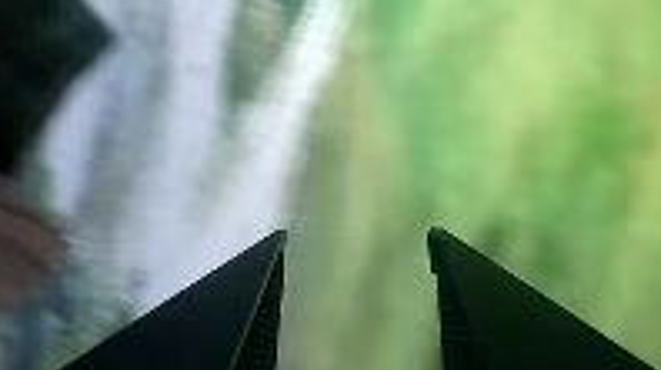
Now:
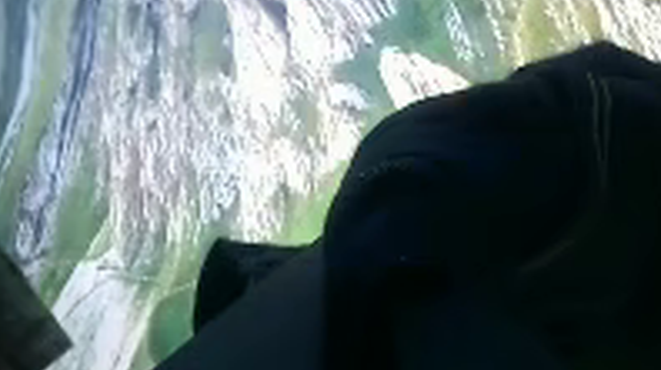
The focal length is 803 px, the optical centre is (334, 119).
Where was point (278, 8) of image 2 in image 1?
out of view
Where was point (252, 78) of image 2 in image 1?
out of view
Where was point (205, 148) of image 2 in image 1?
out of view
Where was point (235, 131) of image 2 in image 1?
out of view
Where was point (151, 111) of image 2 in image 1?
out of view
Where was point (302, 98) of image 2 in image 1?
out of view
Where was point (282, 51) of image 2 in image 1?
out of view
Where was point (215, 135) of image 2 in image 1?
out of view
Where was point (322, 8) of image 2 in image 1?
out of view
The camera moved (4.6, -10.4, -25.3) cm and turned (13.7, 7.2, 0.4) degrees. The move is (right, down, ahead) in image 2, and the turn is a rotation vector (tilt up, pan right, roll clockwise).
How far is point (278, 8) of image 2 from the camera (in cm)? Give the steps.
Match in image 1: out of view, so can't triangulate
Depth ≈ 55.5 cm
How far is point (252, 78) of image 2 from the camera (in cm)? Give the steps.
Match in image 1: out of view, so can't triangulate
Depth ≈ 55.3 cm
